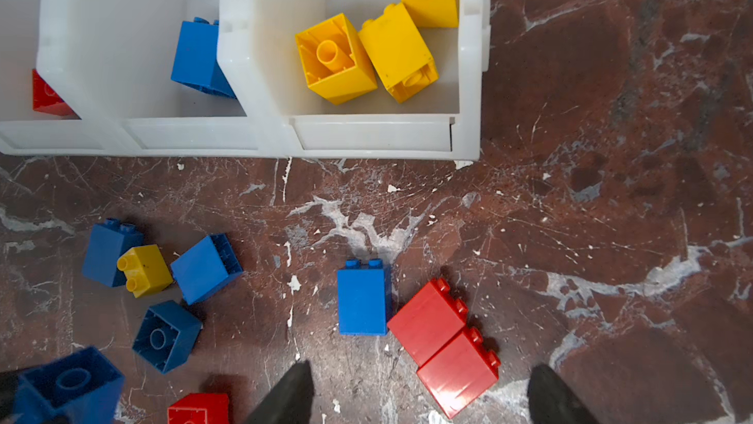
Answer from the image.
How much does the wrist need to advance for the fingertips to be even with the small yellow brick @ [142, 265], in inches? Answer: About 5.3 in, forward only.
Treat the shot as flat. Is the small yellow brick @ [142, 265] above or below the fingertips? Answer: In the shot, the small yellow brick @ [142, 265] is above the fingertips.
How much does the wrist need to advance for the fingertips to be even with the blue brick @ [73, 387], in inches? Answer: About 2.2 in, forward only.
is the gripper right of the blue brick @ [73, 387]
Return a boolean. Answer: True
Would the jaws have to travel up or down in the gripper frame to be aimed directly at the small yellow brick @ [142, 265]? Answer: Move down.
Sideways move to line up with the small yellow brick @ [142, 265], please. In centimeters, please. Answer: 20.3 cm to the left or so.
